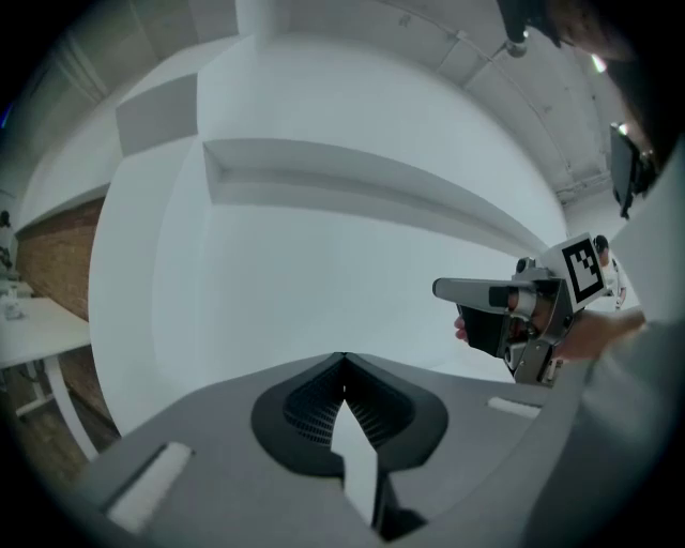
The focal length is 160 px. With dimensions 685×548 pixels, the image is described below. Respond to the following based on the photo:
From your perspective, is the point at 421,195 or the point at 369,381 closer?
the point at 369,381

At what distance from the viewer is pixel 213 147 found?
0.344 meters

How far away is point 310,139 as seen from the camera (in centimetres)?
37.6

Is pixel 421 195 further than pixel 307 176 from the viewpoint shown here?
Yes

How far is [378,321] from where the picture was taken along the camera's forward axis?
0.555 metres

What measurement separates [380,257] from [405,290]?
15.7 cm

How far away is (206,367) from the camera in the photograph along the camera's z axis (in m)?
0.427

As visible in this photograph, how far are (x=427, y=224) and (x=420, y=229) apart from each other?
0.052 meters

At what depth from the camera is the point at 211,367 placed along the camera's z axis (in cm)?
43.1

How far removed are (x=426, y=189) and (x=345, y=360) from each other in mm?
688

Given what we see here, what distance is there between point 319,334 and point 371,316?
0.190 m

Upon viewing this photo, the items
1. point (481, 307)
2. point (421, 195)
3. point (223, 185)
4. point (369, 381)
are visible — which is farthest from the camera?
point (421, 195)

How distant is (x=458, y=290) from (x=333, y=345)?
458 mm

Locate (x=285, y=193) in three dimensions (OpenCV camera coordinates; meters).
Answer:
(-0.201, -0.285, 0.517)

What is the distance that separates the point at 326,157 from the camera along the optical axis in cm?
44.6

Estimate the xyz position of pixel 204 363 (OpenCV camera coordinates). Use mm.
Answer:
(-487, 318, 427)

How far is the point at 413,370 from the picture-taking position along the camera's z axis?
0.076 meters

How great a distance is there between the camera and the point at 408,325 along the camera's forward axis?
579mm

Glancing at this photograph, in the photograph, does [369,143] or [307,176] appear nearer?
[369,143]

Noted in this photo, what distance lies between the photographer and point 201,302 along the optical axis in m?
0.435

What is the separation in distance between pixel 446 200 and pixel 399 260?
0.365 meters

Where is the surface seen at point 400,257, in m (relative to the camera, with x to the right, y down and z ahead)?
(0.220, -0.063, 0.585)

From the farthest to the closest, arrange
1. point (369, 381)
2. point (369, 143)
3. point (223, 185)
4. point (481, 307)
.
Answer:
point (223, 185), point (369, 143), point (481, 307), point (369, 381)
